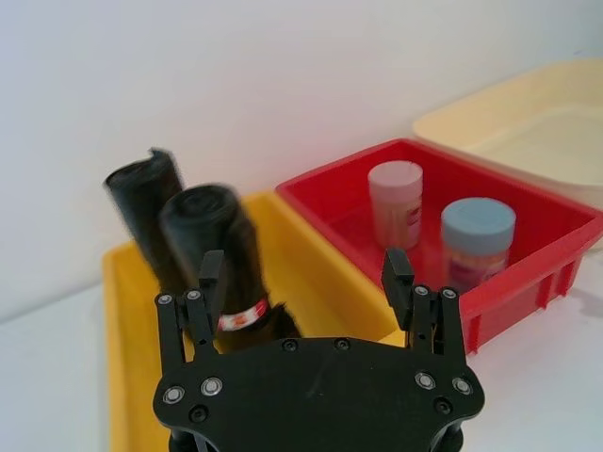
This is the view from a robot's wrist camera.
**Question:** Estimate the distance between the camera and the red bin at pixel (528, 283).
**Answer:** 9.0 inches

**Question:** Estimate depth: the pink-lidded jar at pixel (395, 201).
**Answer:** 12.5 inches

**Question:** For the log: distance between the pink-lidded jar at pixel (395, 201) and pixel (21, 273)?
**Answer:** 14.5 inches

